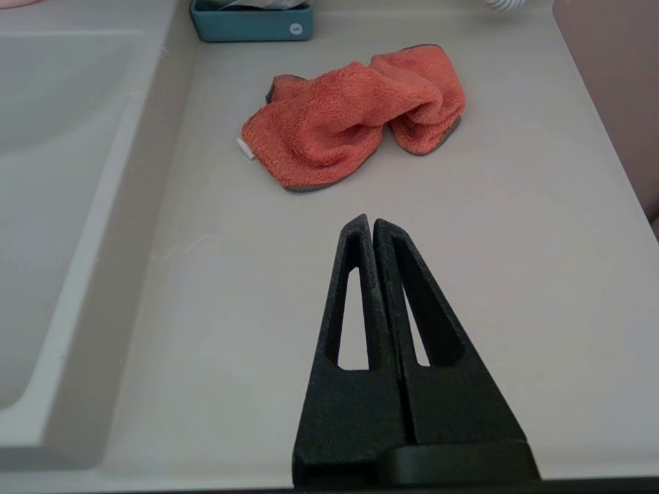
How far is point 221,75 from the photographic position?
1.332 ft

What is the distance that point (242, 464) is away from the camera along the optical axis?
25.7cm

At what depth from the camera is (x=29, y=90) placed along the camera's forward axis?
1.281 ft

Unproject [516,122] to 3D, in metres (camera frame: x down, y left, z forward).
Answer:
(-0.109, -0.164, 0.381)

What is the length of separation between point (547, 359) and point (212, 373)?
0.217 metres

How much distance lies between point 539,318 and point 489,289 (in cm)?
3.8

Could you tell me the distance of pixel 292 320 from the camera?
11.77 inches

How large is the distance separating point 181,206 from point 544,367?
0.928 ft

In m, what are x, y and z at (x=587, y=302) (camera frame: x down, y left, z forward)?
(0.039, -0.180, 0.300)

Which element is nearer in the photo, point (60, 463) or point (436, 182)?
point (60, 463)

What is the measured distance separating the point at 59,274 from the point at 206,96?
192 mm

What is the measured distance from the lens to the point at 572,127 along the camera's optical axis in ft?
1.241

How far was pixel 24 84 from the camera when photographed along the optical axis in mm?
387

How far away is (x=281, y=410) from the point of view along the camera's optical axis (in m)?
0.271

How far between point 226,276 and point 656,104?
51.4 cm

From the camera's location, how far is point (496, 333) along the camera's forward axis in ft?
0.954

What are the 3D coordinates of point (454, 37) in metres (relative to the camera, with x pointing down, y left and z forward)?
(-0.207, -0.124, 0.431)

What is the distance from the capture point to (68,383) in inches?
9.39

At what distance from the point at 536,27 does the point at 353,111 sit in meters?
0.254

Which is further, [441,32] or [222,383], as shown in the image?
[441,32]
